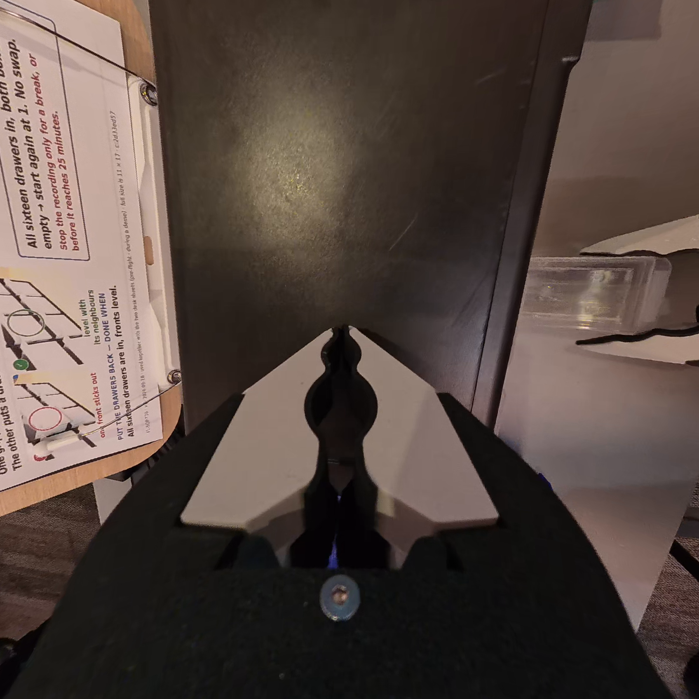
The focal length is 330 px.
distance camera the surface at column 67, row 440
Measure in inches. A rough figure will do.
8in
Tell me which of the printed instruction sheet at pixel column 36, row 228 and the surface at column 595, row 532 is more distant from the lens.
the surface at column 595, row 532
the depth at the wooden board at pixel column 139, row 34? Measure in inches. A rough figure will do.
9in
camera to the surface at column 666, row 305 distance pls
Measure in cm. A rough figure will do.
33cm
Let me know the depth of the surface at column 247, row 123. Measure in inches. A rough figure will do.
6in
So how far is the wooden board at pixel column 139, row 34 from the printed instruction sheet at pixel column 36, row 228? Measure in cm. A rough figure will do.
14cm
